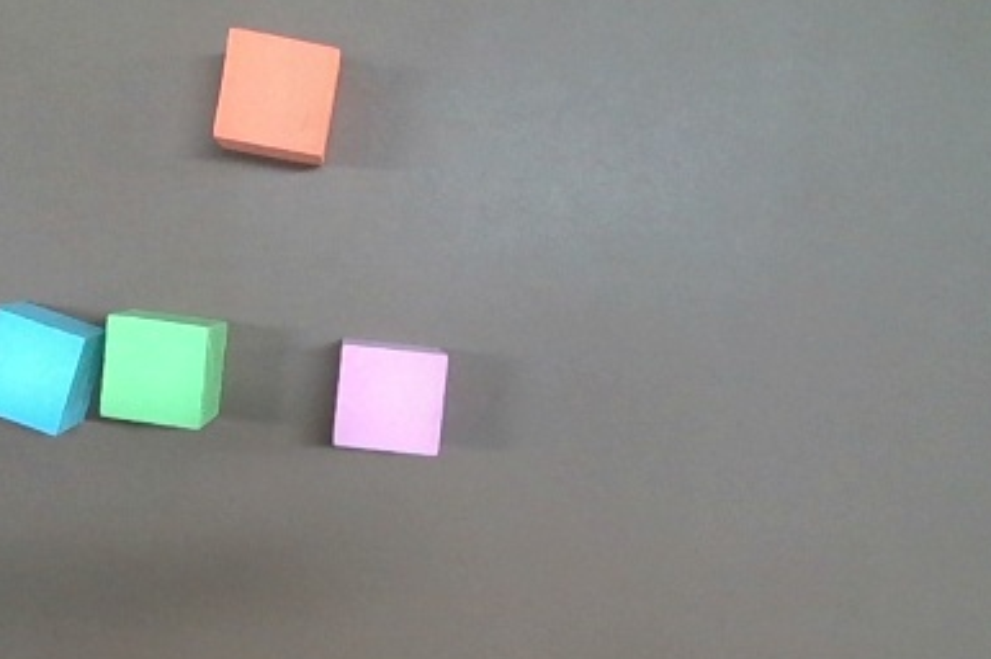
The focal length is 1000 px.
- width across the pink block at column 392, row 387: 6.3 centimeters
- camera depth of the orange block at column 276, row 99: 55.3 centimeters
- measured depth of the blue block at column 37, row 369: 57.6 centimeters
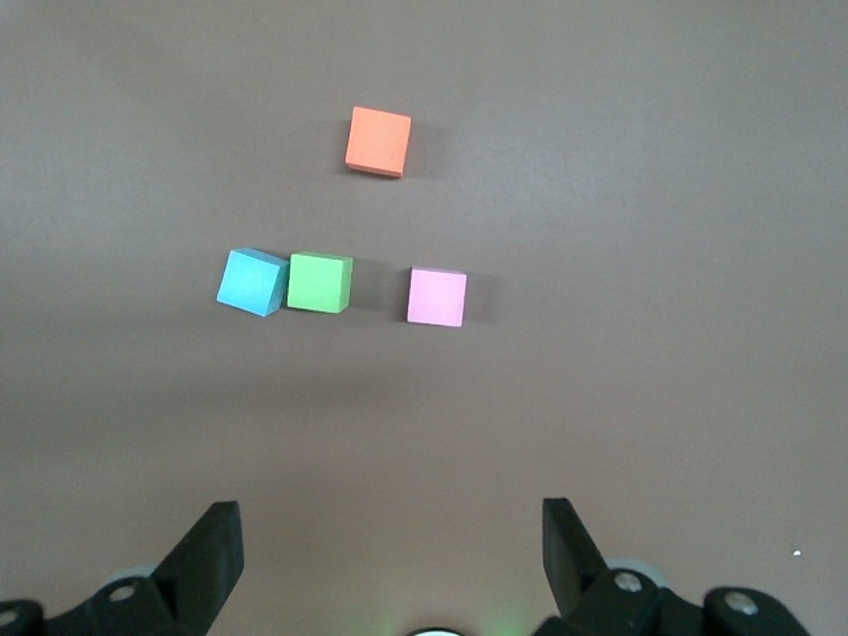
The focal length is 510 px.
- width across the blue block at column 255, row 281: 7.0 centimeters
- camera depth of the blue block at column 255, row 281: 57.6 centimeters
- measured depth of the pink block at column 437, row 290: 57.8 centimeters
